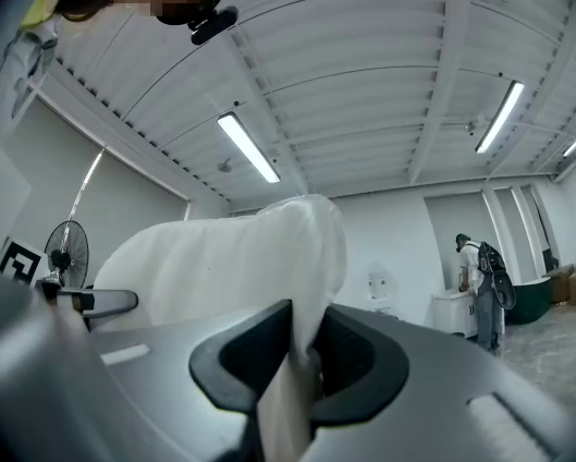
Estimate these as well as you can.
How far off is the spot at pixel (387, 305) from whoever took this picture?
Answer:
Approximately 2.01 m.
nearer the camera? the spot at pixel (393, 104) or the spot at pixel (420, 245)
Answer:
The spot at pixel (393, 104).
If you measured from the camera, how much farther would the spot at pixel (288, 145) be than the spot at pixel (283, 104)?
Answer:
Approximately 0.52 m.
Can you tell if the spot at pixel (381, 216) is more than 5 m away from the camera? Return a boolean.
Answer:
False
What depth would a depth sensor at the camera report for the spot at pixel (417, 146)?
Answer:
Approximately 1.77 m.
